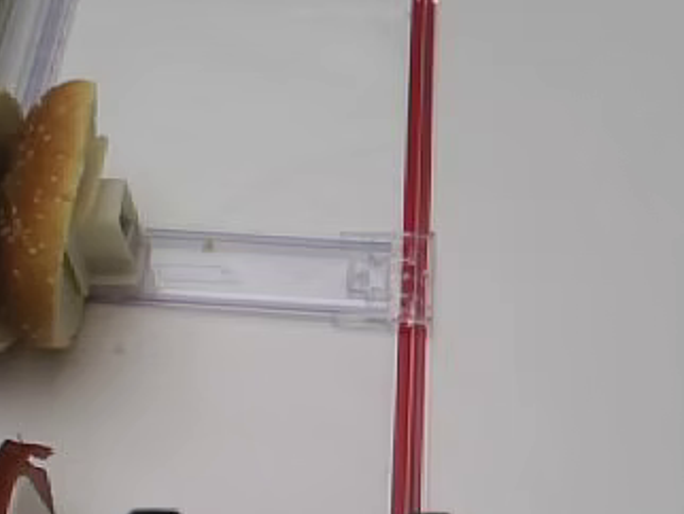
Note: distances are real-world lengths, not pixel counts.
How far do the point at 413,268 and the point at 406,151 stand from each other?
56mm

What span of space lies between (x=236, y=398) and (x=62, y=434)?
0.202 ft

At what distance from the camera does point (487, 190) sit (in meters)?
0.415

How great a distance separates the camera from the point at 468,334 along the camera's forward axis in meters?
0.379

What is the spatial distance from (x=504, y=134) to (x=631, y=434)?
0.136 m

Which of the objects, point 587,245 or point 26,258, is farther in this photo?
point 587,245

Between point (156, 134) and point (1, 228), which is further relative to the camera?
point (156, 134)

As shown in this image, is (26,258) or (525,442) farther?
(525,442)

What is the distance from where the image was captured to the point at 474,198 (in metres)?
0.413

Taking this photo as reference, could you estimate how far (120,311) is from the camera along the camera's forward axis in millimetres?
382

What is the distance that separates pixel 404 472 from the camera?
13.76 inches

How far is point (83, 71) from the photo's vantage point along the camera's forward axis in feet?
1.467

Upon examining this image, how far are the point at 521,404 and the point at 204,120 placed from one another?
0.176 metres

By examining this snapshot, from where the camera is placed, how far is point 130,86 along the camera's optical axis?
44.3 cm

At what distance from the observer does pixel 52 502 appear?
34.4cm

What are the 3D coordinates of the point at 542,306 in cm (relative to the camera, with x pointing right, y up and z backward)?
(7.4, -1.9, -38.6)

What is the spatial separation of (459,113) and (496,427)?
14.2 centimetres

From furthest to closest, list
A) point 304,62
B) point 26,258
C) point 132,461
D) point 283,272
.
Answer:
1. point 304,62
2. point 283,272
3. point 132,461
4. point 26,258

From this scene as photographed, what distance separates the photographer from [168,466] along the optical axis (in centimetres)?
34.9

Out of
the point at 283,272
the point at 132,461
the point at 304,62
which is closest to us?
the point at 132,461

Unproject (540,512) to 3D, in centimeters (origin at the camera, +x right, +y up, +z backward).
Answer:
(6.5, -8.5, -34.2)

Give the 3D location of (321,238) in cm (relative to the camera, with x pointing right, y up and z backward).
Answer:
(-0.8, 0.7, -40.1)

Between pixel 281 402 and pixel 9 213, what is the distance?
113 mm
